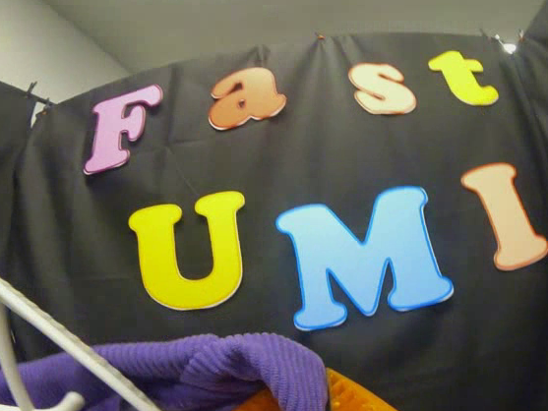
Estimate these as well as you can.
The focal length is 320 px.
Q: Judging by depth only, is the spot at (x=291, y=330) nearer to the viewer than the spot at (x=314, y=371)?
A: no
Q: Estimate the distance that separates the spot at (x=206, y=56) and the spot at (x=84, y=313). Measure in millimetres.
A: approximately 1004 millimeters
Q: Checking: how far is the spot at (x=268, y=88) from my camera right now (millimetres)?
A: approximately 879 millimeters
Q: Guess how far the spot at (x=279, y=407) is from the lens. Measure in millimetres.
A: approximately 101 millimeters
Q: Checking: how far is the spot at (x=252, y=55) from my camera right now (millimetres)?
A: approximately 954 millimeters
